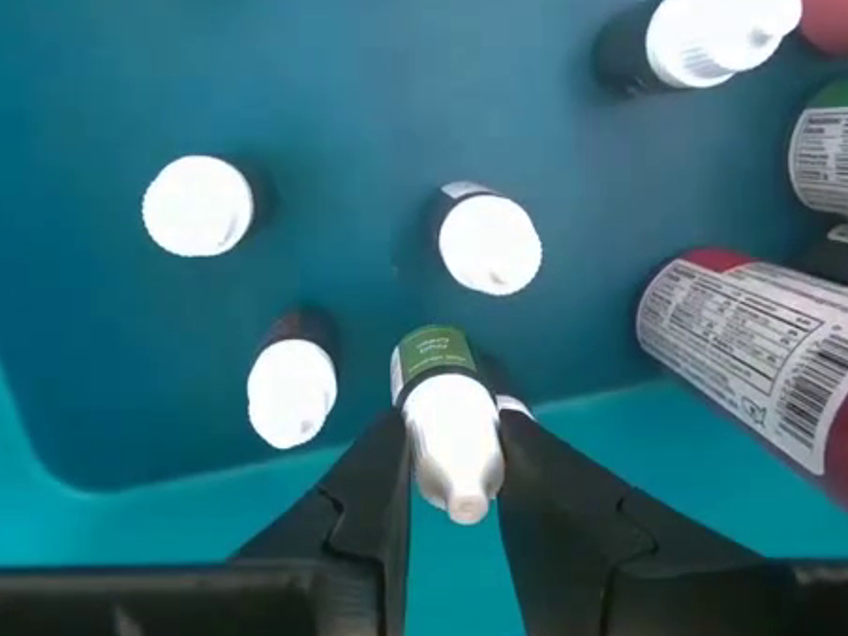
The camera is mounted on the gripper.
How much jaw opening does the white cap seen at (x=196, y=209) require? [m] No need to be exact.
0.02 m
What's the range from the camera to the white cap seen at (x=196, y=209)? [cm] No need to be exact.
11 cm
